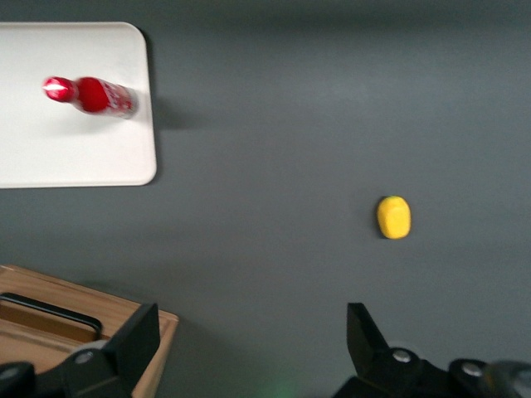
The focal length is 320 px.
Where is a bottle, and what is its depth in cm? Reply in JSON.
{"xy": [94, 95], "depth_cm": 41.8}
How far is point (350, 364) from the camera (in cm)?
66.8
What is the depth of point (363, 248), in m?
0.614
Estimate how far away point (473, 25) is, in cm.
53.8
